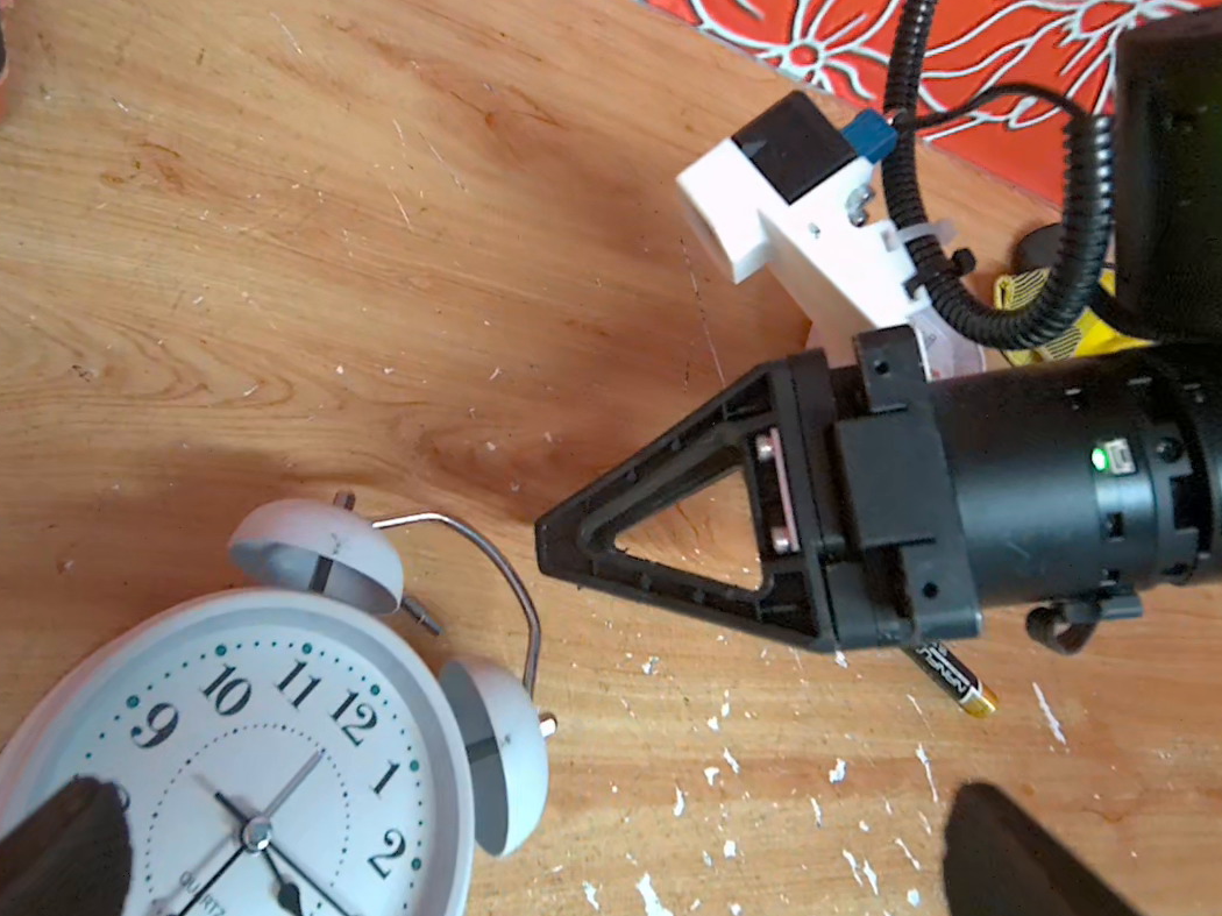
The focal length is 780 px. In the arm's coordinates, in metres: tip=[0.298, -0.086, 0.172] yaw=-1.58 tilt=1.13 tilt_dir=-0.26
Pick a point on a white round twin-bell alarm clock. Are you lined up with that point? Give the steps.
White round twin-bell alarm clock: pixel (257, 840)
Spot straight below the gripper: (327, 881)
Gap right in the picture ≈ -0.016 m
Gap up in the picture ≈ 0.007 m
Picture right, in the arm's axes = (cos(yaw), sin(yaw)) = (cos(-1.58), sin(-1.58)) = (-0.009, -1.000)
Picture up, in the arm's axes = (-sin(yaw), cos(yaw)) = (1.000, -0.009)
Move = gap right × picture right + gap up × picture up = -0.016 × (-0.009, -1.000) + 0.007 × (1.000, -0.009) = (0.007, 0.016) m
Target = tip + move = (0.298, -0.086) + (0.007, 0.016) = (0.305, -0.070) m
Length of the move = √(0.007² + 0.016²) = 0.017 m
Lined up (within 0.02 m)? 0.017 < 0.02, so yes
